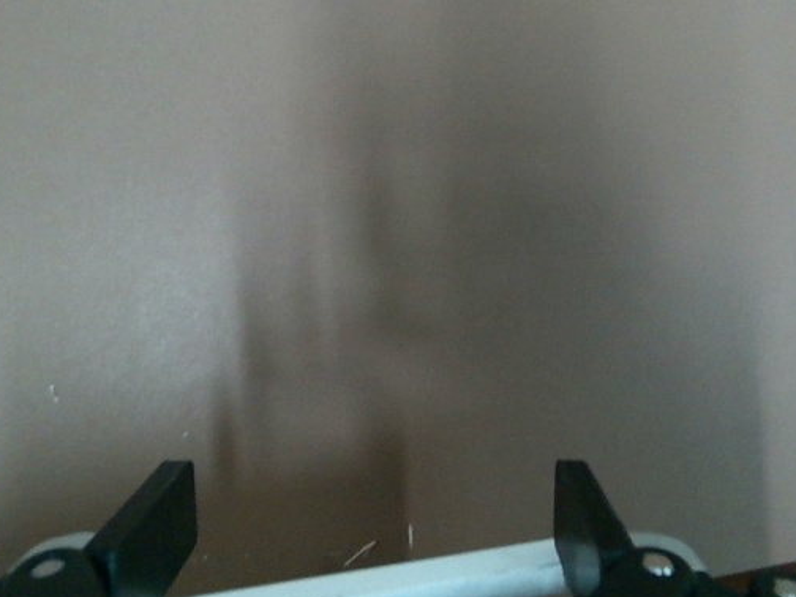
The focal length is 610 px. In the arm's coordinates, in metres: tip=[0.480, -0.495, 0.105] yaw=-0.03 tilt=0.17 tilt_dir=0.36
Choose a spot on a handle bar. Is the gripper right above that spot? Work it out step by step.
Handle bar: at (376, 588)
Going straight down, the gripper lands at: (351, 380)
Offset right in the picture ≈ -0.003 m
Offset up in the picture ≈ -0.015 m
Picture right, in the arm's axes = (cos(yaw), sin(yaw)) = (cos(-0.03), sin(-0.03)) = (1.000, -0.030)
Picture up, in the arm's axes = (-sin(yaw), cos(yaw)) = (0.030, 1.000)
Move = offset right · picture right + offset up · picture up = -0.003 · (1.000, -0.030) + (-0.015) · (0.030, 1.000) = (-0.003, -0.015) m
Goal = tip + move = (0.480, -0.495) + (-0.003, -0.015) = (0.477, -0.510) m
Length of the move = √((-0.003)² + (-0.015)²) = 0.015 m
Lined up (within 0.02 m)? 0.015 < 0.02, so yes
